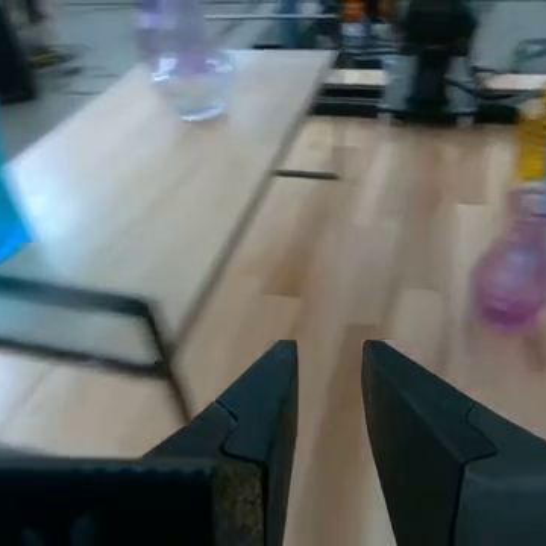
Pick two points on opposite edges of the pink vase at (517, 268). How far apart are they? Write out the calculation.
Actual size ~ 11.5 cm
Edges: (498, 327), (545, 186)
Size in the image = sqrt((545 - 498)**2 + (327 - 186)**2) = 149 px
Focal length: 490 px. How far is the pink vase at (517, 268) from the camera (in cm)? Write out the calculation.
Depth = focal length * actual size / size in the image = 490 * 11.5 / 149 = 37.8 cm
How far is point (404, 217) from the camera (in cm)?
52.3
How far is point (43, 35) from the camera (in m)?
4.078
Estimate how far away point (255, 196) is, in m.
0.306
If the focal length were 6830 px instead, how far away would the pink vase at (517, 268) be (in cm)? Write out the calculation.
Depth = focal length * actual size / size in the image = 6830 * 11.5 / 149 = 527.1 cm
